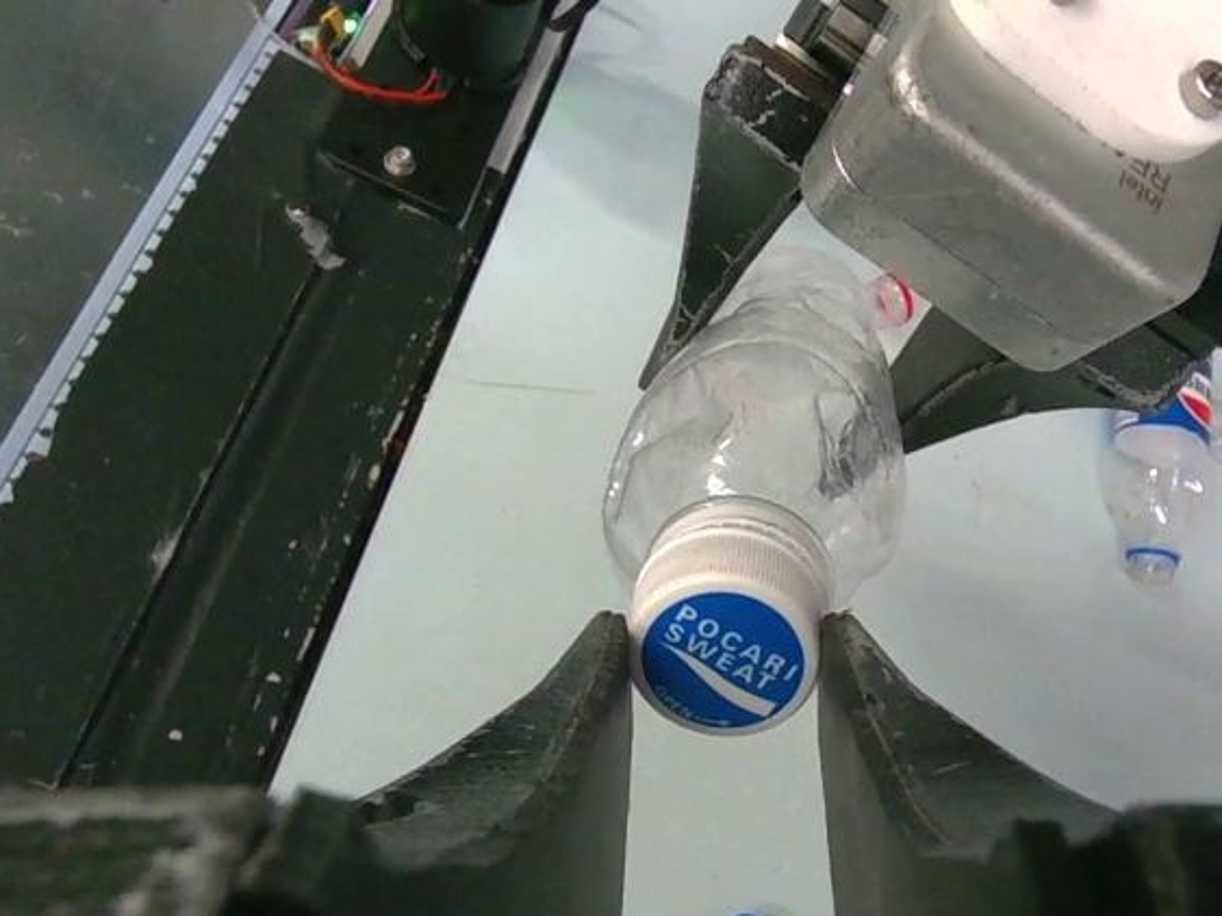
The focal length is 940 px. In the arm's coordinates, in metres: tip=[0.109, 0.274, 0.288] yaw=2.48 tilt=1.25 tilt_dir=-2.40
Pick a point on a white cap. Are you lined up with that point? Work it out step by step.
White cap: pixel (732, 587)
Where the gripper would land, going straight down: (726, 634)
Offset right in the picture ≈ -0.007 m
Offset up in the picture ≈ 0.003 m
Picture right, in the arm's axes = (cos(yaw), sin(yaw)) = (cos(2.48), sin(2.48)) = (-0.789, 0.614)
Picture up, in the arm's axes = (-sin(yaw), cos(yaw)) = (-0.614, -0.789)
Move = offset right × picture right + offset up × picture up = -0.007 × (-0.789, 0.614) + 0.003 × (-0.614, -0.789) = (0.004, -0.007) m
New position = tip + move = (0.109, 0.274) + (0.004, -0.007) = (0.113, 0.267) m
Length of the move = √(0.004² + (-0.007)²) = 0.008 m
Lined up (within 0.02 m)? 0.008 < 0.02, so yes
